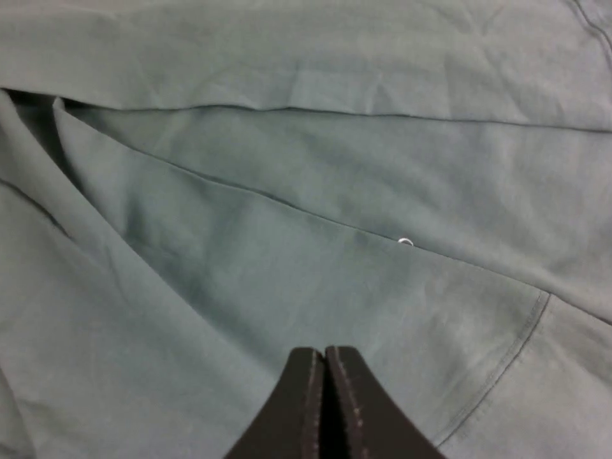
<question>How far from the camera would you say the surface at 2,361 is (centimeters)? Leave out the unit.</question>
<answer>30.8</answer>
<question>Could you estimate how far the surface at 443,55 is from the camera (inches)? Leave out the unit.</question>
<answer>12.7</answer>
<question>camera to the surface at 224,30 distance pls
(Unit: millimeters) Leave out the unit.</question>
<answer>344</answer>
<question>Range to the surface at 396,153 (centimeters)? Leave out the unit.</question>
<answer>30.6</answer>
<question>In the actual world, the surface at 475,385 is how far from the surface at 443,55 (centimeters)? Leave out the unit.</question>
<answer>17.7</answer>
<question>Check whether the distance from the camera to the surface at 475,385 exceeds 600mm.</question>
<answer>no</answer>
